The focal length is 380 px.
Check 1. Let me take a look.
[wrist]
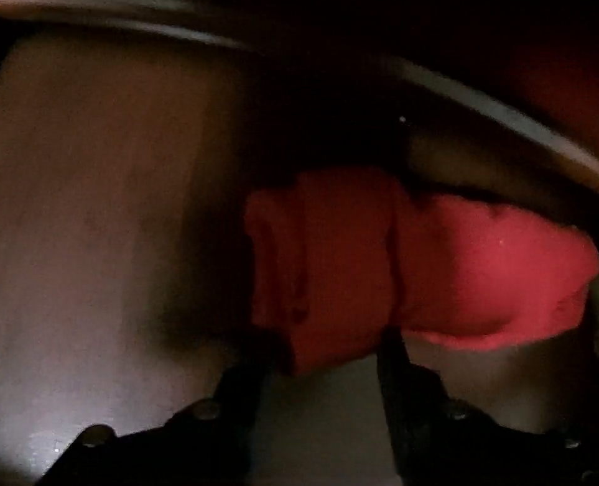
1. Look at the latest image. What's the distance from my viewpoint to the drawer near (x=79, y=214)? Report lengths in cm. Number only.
11.0
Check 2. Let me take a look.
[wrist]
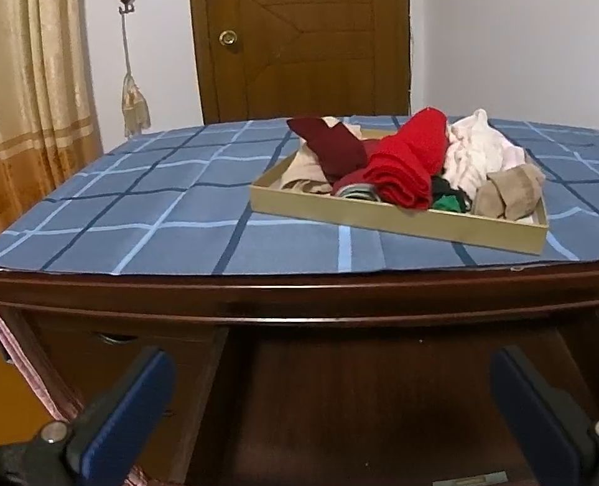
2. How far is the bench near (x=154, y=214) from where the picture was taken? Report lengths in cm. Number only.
43.2
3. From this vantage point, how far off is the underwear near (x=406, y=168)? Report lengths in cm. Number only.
30.6
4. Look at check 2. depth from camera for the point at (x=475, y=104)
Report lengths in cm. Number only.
124.5
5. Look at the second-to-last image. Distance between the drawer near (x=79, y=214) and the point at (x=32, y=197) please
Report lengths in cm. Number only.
2.0
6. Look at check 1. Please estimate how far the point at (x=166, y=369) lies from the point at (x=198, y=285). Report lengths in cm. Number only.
2.8
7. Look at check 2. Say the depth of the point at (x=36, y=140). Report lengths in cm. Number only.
113.8
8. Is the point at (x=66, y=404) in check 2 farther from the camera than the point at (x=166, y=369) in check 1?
yes
